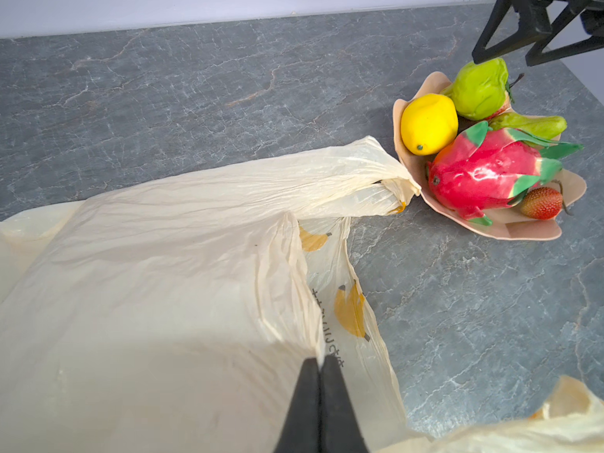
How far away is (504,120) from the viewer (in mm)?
345

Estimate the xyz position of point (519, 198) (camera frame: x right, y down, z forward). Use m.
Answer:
(0.263, -0.031, 0.305)

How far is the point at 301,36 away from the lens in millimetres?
488

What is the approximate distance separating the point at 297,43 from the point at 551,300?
0.541m

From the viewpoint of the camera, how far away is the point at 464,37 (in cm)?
53.5

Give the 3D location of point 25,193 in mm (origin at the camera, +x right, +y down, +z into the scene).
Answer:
(-331, -37, 330)

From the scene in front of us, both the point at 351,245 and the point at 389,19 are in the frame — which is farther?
the point at 389,19

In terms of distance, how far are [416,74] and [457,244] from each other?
0.314 metres

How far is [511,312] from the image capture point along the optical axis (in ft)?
1.026

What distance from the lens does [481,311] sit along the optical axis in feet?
1.019

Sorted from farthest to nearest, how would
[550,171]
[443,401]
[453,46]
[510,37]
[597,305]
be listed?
[453,46]
[597,305]
[550,171]
[443,401]
[510,37]

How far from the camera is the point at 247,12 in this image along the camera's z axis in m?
0.500

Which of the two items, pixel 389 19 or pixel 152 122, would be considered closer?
pixel 152 122

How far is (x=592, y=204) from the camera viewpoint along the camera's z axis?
1.277 feet

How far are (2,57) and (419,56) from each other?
2.231 ft

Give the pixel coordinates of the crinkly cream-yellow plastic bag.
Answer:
(162, 253)

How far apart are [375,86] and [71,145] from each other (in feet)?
1.509

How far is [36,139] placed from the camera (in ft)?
1.180
